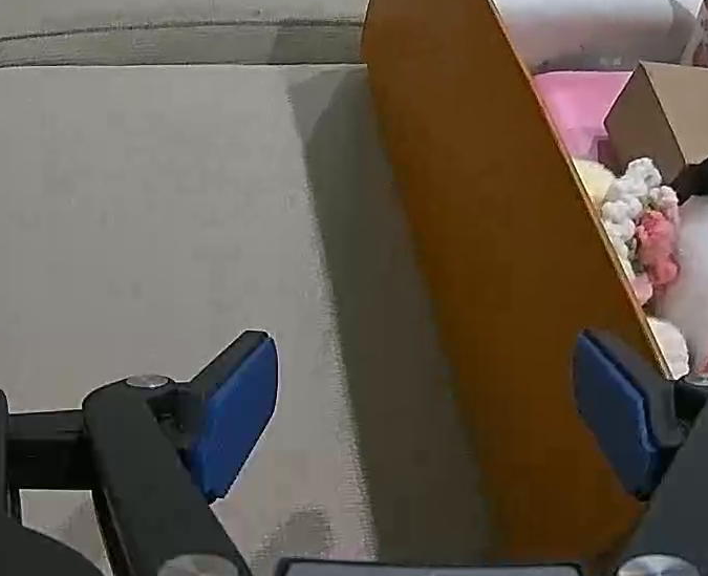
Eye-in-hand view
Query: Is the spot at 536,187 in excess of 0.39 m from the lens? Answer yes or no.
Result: no
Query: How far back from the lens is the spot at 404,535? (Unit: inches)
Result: 10.2 in
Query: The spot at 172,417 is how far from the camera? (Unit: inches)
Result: 4.0 in
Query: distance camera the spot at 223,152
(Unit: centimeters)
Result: 35.3 cm
